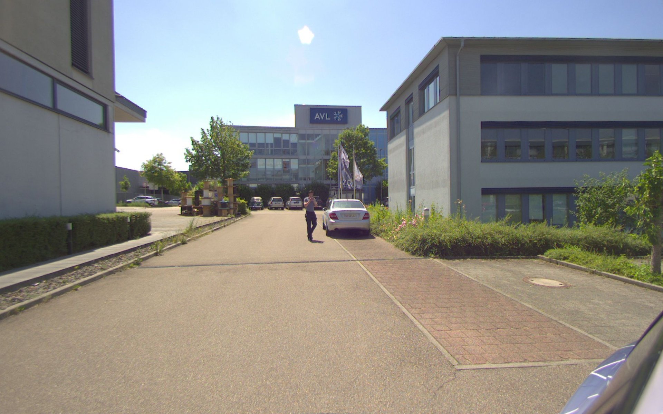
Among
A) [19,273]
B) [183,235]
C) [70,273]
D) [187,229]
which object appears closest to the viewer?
[19,273]

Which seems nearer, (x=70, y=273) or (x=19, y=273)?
(x=19, y=273)

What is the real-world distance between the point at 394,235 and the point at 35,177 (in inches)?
405

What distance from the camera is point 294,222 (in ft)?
67.6

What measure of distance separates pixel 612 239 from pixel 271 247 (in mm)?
9482

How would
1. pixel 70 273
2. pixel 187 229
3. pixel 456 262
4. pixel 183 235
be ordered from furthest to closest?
pixel 187 229 > pixel 183 235 > pixel 456 262 > pixel 70 273

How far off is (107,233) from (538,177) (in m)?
18.4

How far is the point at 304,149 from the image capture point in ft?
178

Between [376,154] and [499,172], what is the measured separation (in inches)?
1078

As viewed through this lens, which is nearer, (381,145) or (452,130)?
(452,130)

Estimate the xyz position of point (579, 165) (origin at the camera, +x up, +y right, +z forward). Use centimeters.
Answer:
(181, 1260, 1711)

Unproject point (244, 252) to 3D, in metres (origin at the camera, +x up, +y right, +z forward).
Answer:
(-1.31, -2.28, 9.43)

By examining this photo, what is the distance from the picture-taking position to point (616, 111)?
17.2m

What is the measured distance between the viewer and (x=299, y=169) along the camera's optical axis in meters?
50.9

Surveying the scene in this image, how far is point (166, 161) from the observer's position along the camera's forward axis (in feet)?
148

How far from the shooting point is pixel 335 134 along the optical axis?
5258cm

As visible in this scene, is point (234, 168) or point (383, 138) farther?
point (383, 138)

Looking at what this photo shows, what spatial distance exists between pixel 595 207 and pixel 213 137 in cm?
3447

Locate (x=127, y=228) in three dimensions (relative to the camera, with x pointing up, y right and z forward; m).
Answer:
(-0.81, -6.44, 11.07)

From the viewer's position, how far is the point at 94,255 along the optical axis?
7723mm

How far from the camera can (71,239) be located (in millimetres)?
8247

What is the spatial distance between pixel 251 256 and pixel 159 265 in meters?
2.11

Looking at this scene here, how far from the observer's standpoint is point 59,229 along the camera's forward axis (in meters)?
7.78
